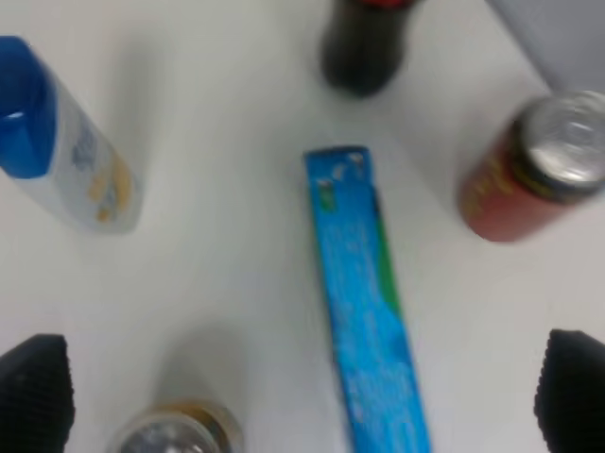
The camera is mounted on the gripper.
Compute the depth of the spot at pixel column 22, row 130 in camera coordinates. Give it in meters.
0.25

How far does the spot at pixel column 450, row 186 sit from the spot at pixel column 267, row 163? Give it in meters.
0.13

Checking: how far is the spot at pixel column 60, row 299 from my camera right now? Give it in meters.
0.38

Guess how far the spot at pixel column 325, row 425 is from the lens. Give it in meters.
0.36

